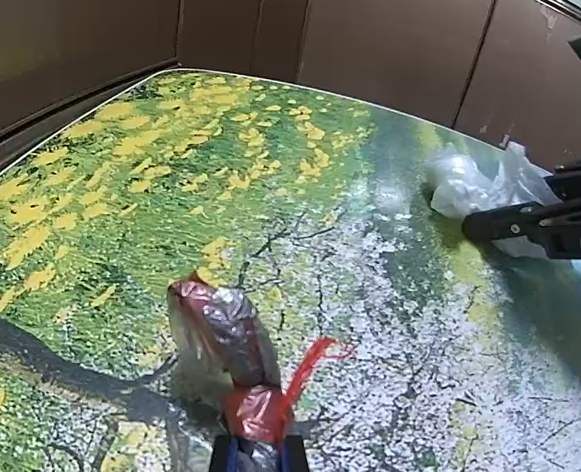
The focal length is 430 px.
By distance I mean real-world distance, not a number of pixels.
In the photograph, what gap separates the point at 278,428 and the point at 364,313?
0.09 m

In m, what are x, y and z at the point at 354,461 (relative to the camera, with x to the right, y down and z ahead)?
(0.022, 0.073, 0.125)

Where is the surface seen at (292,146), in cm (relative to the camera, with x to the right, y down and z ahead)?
(0.2, -6.7, 31.1)

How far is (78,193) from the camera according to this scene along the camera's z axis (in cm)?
22.5

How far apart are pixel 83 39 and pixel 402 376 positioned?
45.7 centimetres

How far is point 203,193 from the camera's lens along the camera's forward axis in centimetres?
23.9

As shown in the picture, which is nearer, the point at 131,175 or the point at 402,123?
the point at 131,175

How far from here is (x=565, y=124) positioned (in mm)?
933

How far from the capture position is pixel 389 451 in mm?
130

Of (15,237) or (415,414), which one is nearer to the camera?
(415,414)

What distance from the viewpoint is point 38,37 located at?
337mm

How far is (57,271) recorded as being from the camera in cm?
17.2

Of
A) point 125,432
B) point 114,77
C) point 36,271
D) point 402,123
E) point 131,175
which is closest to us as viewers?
point 125,432

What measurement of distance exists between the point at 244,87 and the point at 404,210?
0.753ft

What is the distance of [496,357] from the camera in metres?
0.18

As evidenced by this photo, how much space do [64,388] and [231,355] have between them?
2.69 inches

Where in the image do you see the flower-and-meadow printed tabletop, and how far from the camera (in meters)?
[2,257], 0.174 meters

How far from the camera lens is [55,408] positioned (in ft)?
0.39
